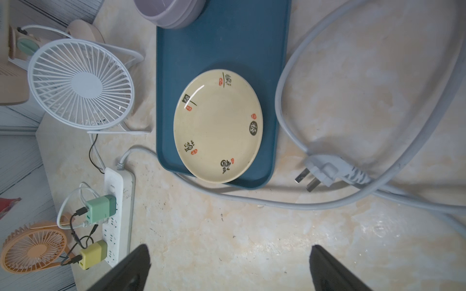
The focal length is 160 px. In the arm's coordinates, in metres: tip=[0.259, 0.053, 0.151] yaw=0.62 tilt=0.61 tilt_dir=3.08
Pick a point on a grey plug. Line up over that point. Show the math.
Grey plug: pixel (328, 171)
Going straight down, the gripper lands at: (280, 183)
Gap right in the picture ≈ 0.050 m
Gap up in the picture ≈ 0.026 m
Picture right, in the arm's axes = (cos(yaw), sin(yaw)) = (cos(0.62), sin(0.62)) = (0.814, 0.581)
Picture up, in the arm's axes = (-sin(yaw), cos(yaw)) = (-0.581, 0.814)
Move = gap right × picture right + gap up × picture up = 0.050 × (0.814, 0.581) + 0.026 × (-0.581, 0.814) = (0.026, 0.050) m
New position = tip + move = (0.259, 0.053) + (0.026, 0.050) = (0.285, 0.103) m
Length of the move = √(0.026² + 0.050²) = 0.056 m
Lined up before moving (within 0.02 m)? 0.056 ≥ 0.02, so no
